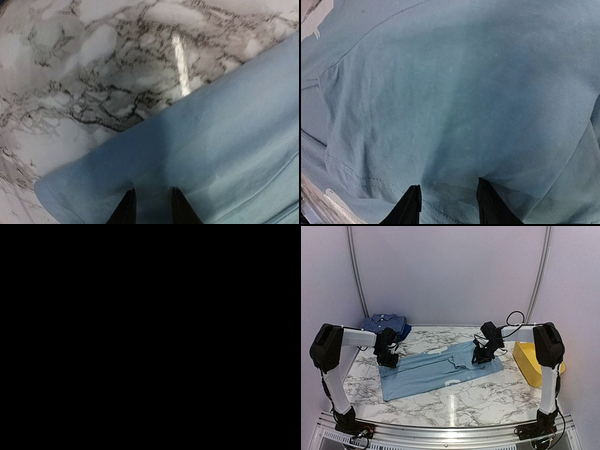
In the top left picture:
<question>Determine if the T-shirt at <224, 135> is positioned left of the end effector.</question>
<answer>no</answer>
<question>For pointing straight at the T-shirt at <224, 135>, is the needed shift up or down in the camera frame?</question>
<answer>up</answer>
